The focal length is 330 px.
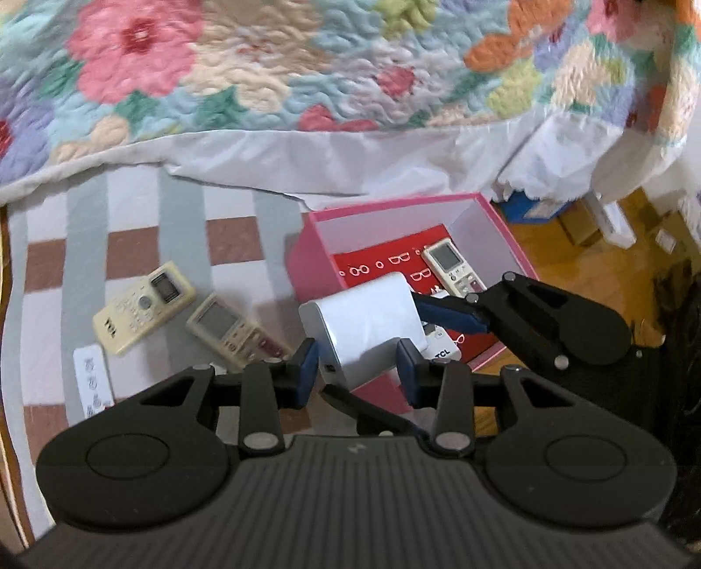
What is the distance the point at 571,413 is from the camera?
0.062 m

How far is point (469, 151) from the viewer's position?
473 mm

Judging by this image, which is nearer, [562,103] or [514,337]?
[514,337]

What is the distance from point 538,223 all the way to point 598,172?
0.198 metres

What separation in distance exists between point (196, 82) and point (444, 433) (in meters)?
0.384

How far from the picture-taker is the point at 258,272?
381 mm

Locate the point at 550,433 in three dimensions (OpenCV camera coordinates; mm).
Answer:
(44, 36, 57)

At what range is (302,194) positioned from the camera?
0.445 meters

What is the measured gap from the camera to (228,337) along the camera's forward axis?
1.031 ft

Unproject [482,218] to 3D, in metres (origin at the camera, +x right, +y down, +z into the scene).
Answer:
(0.190, -0.077, 0.461)

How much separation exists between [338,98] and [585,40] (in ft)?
1.682

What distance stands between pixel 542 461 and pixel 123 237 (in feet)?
1.416

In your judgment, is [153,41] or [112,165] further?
[112,165]

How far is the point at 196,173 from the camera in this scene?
1.203 ft

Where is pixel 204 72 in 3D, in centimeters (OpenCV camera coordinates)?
(-16.4, -21.7, 28.6)

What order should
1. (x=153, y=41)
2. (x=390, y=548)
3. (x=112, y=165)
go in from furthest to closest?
(x=112, y=165) → (x=153, y=41) → (x=390, y=548)

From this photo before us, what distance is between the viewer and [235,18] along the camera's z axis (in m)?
0.240

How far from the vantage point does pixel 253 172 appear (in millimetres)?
394

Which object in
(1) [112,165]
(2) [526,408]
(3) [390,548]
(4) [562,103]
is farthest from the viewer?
(4) [562,103]

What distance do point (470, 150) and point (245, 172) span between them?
0.339m

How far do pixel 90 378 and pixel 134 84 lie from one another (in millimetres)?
314

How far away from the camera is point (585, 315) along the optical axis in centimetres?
14.3

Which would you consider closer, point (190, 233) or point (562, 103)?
point (190, 233)
